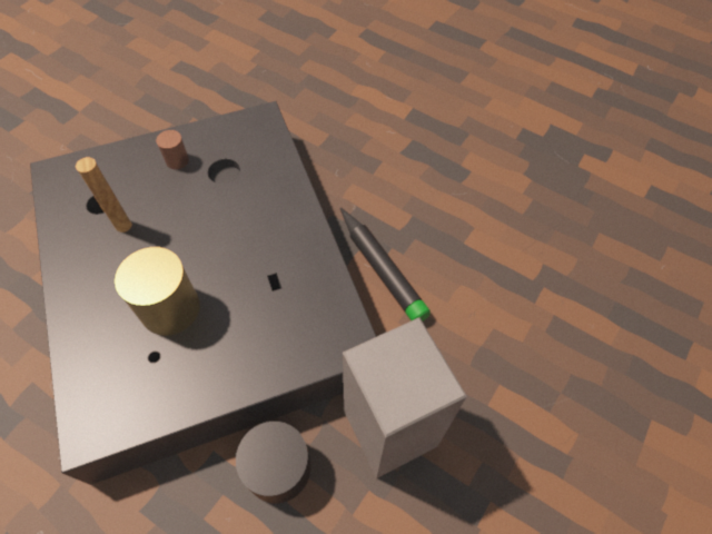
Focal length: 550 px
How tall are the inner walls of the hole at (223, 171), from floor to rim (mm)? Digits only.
7
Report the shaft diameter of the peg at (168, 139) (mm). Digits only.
14
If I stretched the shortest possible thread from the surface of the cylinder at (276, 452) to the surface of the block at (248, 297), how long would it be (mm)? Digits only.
8
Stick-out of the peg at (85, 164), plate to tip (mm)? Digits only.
50
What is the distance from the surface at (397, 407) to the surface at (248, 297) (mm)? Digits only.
112
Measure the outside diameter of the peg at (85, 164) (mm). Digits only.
9
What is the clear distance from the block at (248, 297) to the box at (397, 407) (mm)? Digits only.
7
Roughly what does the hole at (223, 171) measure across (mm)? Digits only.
19
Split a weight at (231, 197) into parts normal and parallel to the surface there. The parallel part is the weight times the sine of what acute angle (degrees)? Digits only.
0
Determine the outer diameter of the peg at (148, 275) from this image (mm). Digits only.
30
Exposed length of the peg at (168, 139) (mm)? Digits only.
18
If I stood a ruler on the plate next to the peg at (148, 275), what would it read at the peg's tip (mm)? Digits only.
34
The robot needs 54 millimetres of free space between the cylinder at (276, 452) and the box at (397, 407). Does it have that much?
No
